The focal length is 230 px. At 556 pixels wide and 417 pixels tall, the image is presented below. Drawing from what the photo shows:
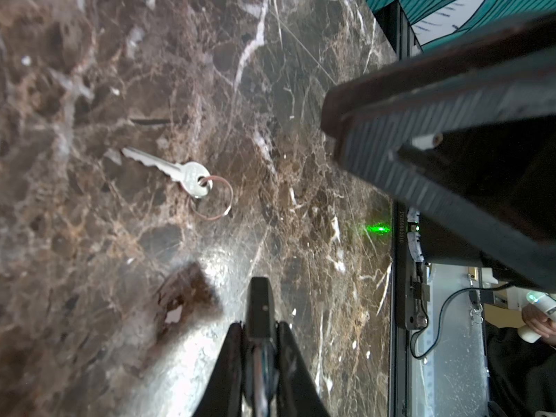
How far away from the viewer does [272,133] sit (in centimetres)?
14.9

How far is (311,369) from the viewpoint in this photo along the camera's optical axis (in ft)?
0.529

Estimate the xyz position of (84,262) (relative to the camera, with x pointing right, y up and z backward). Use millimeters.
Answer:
(-69, -18, -78)

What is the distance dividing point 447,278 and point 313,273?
0.353 meters

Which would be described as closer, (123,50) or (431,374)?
(123,50)

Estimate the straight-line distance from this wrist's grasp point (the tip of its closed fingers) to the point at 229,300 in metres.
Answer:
0.029

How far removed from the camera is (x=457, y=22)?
373mm

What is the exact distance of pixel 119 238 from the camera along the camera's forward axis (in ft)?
0.283

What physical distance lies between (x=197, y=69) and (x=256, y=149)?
0.049 m

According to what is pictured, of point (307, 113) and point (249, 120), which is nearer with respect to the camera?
point (249, 120)

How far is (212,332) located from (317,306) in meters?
0.084

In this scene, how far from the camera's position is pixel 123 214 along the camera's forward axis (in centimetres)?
8.8

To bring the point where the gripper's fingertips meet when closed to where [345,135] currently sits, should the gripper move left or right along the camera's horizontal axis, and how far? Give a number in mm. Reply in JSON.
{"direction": "right", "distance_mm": 28}

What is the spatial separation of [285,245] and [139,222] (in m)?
0.087

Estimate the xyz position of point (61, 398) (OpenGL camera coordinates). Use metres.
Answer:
(-0.071, -0.058, -0.072)

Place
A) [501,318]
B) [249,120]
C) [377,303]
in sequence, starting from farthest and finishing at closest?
1. [501,318]
2. [377,303]
3. [249,120]

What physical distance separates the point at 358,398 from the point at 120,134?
24.0 cm

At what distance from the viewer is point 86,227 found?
0.259 feet

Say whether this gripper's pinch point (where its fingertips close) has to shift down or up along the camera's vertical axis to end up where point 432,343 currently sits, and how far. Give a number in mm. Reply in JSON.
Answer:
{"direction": "down", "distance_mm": 117}

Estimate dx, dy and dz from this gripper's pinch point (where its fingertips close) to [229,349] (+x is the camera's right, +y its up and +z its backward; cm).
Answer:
(-0.6, 0.8, 2.3)

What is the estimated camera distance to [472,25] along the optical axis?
37.3cm

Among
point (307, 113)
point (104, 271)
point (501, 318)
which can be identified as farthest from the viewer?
point (501, 318)

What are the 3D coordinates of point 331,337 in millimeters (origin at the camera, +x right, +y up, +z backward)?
(38, -89, -179)

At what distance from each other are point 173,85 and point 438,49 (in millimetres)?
107

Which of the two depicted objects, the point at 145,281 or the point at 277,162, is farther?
the point at 277,162

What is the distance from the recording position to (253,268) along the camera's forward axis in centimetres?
13.1

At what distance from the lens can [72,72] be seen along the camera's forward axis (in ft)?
0.256
